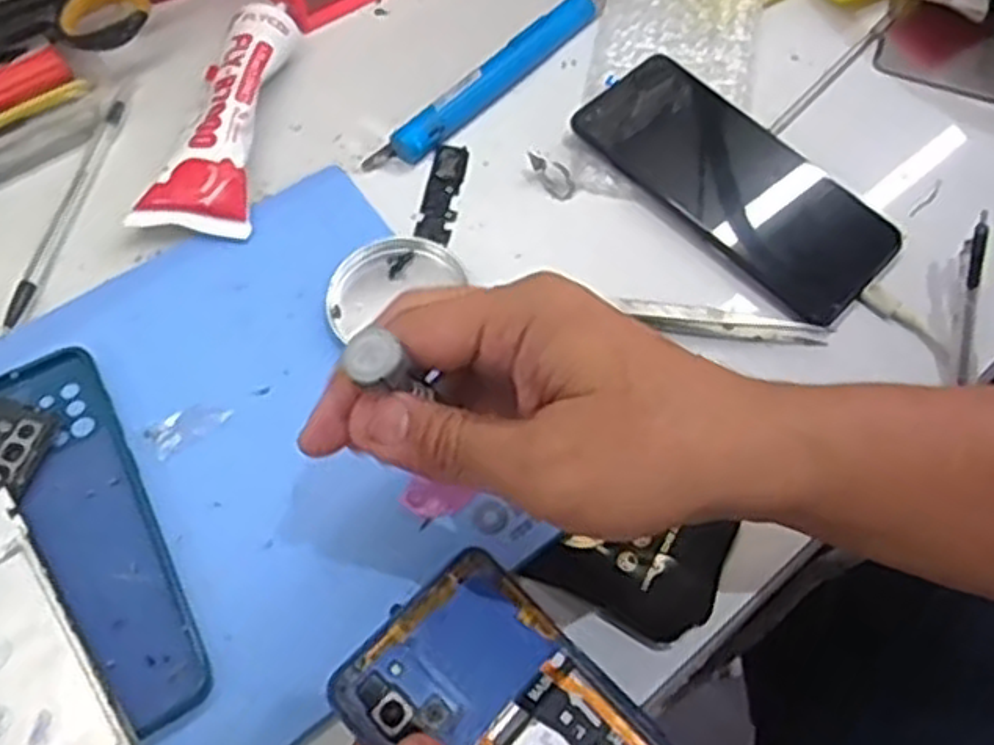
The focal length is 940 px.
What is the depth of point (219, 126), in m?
0.464
